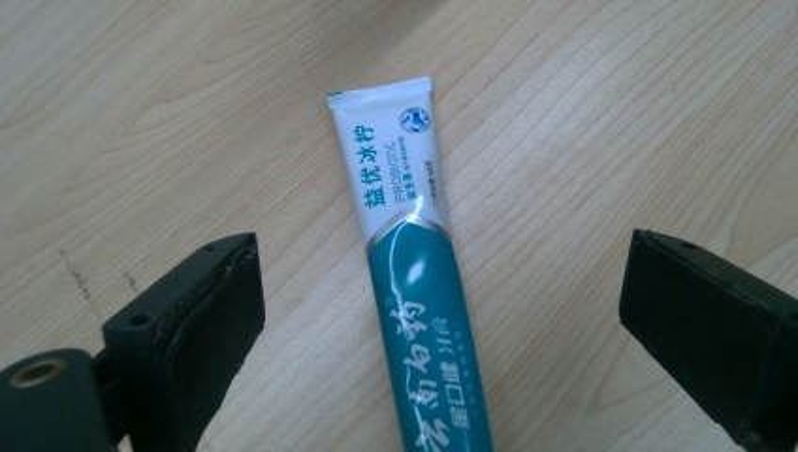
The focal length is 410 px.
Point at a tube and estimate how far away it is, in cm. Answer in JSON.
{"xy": [383, 113], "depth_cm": 17.5}
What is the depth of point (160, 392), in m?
0.06
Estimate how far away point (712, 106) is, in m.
0.17
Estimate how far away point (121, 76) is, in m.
0.21
